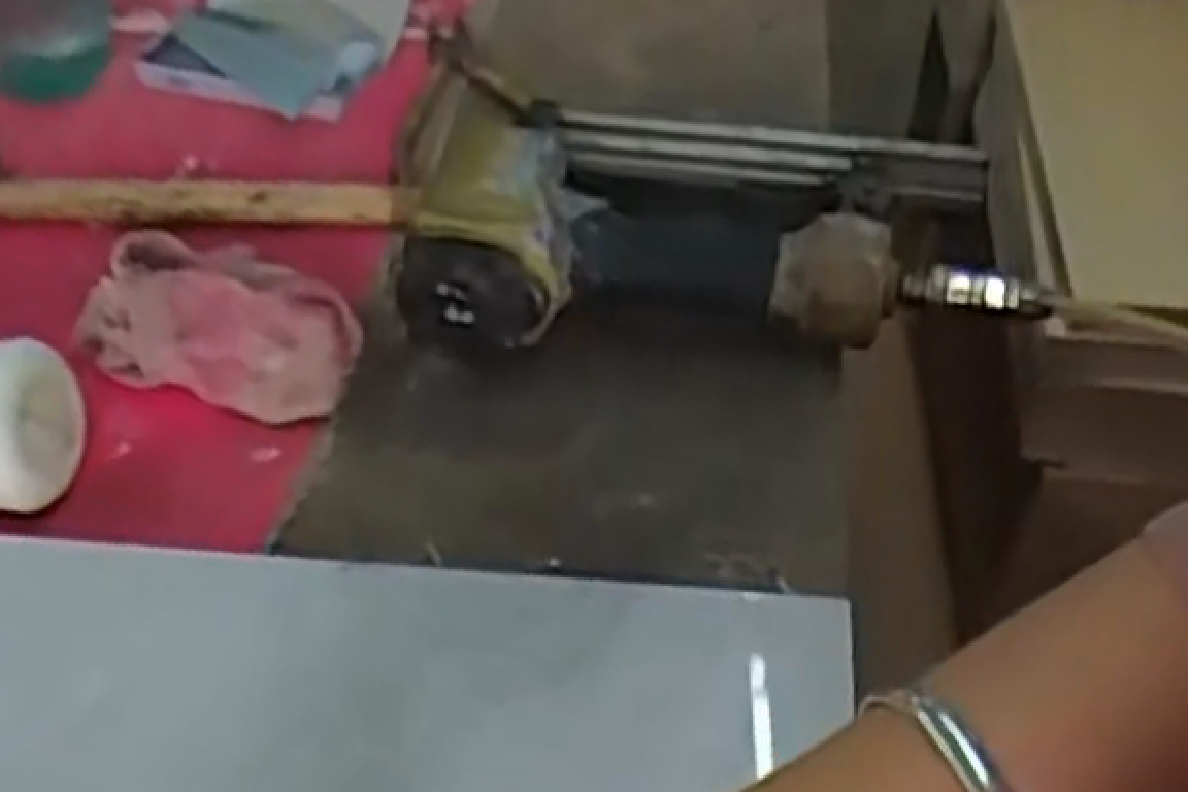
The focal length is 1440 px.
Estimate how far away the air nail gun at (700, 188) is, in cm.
65.1
